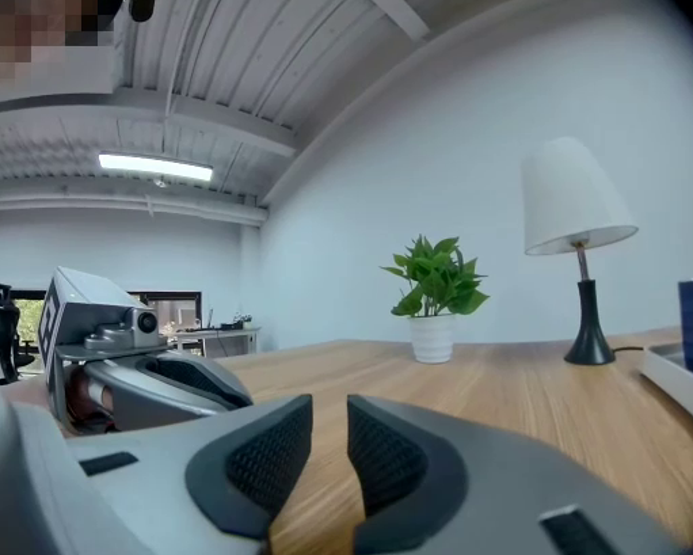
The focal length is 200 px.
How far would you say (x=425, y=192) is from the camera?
1.156 m

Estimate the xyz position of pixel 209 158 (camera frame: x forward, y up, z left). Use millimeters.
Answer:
(2121, 1581, 1704)

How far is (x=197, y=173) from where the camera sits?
1650 mm

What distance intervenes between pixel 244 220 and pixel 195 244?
836 millimetres

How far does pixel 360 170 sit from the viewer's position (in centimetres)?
153.5

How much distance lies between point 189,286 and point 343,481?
326.7cm

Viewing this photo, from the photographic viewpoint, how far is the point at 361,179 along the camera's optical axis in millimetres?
1520

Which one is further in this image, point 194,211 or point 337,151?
point 194,211

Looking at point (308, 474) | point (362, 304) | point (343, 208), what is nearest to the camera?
point (308, 474)

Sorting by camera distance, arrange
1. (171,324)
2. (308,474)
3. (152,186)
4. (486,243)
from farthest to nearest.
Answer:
(171,324) → (152,186) → (486,243) → (308,474)

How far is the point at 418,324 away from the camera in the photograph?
0.411m

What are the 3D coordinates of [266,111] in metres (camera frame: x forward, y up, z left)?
(1.770, 1.774, 0.791)

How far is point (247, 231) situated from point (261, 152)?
1186 mm

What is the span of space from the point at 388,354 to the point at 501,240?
2.678 feet

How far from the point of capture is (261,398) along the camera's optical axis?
0.254 metres

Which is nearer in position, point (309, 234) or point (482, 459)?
point (482, 459)

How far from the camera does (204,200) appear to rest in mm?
2302

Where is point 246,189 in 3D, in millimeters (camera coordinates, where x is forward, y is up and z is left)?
(2893, 1419, 1543)

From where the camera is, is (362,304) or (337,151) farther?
(337,151)

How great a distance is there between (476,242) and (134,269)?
367.1 centimetres

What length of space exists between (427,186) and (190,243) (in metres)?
3.101

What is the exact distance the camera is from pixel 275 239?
8.192 feet

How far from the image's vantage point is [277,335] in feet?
7.506
